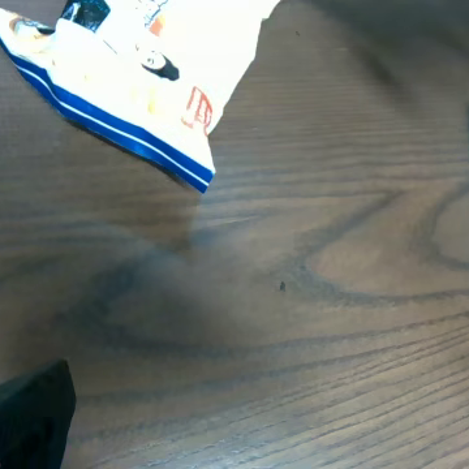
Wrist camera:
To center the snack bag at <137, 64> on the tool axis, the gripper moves 7 cm to the left and 6 cm up.
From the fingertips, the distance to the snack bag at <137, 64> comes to 17 cm.
